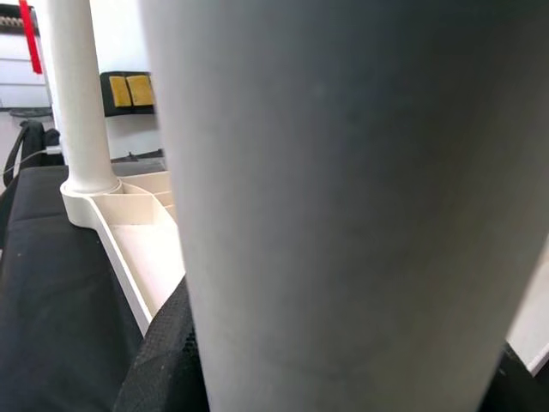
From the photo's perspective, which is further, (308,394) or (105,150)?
(105,150)

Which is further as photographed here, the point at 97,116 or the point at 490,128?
the point at 97,116

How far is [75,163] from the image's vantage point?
0.340 metres

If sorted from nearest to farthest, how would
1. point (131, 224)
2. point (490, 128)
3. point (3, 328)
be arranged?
point (490, 128) < point (3, 328) < point (131, 224)

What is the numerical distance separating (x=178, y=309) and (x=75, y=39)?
0.335 metres

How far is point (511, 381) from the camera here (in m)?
0.061

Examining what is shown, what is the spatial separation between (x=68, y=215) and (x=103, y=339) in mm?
172

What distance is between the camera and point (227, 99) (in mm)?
43

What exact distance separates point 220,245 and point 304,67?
2.8 centimetres

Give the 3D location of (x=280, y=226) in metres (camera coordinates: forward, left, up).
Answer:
(0.046, -0.001, -0.003)

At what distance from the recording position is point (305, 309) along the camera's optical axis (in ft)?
0.165

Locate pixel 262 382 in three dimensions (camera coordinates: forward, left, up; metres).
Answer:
(0.058, 0.002, -0.030)

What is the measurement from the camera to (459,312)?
5.1 cm

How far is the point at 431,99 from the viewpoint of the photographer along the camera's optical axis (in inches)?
1.51

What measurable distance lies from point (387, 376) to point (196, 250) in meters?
0.036

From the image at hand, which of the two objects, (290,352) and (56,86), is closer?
(290,352)

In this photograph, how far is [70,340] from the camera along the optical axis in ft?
0.764

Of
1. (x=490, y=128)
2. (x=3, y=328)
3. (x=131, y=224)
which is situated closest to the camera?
(x=490, y=128)

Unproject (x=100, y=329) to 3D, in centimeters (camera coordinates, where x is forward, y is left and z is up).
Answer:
(24.3, 12.4, -8.8)

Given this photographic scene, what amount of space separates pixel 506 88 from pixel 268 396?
0.057 m

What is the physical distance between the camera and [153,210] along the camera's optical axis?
1.102 ft

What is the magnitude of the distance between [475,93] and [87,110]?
0.361 metres

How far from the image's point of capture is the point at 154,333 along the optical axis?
64 mm
